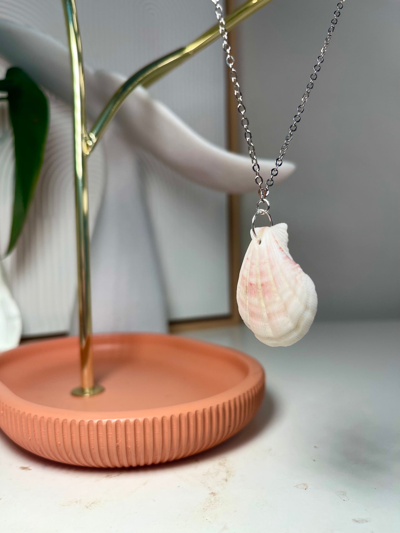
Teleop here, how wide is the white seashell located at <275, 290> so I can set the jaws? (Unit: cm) Best guess: 2.1 cm.
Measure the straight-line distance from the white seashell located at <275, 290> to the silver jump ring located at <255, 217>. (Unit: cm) That's roughly 2.1 cm.
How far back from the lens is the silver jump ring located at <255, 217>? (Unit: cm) The silver jump ring located at <255, 217> sits about 20.4 cm away.
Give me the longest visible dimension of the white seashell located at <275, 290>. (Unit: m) Looks like 0.033 m.
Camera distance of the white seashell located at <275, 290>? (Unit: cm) Estimated at 19.9 cm.
